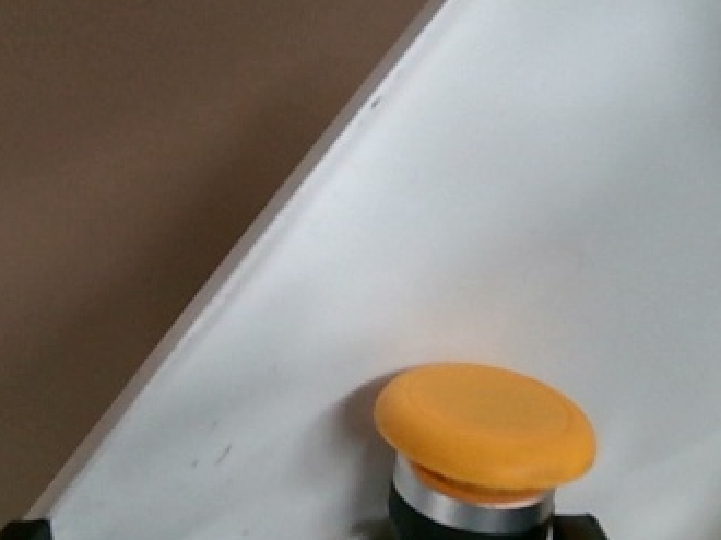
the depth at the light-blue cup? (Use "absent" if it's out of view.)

absent

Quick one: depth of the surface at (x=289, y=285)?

6.3 inches

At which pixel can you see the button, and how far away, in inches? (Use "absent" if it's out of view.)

(x=481, y=508), 5.8 inches

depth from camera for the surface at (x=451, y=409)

6.0 inches

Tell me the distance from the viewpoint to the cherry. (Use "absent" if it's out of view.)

absent

